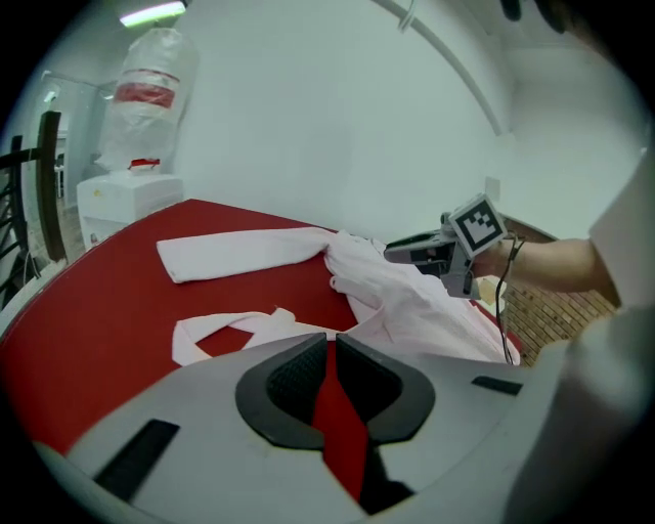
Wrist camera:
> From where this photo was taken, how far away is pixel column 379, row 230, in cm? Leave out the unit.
82.3
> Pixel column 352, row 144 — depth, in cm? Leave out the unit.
57.7
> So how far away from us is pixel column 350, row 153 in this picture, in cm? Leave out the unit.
59.3
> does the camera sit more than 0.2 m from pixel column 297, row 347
no
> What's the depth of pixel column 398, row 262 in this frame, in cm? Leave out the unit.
25.7
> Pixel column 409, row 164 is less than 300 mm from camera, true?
no
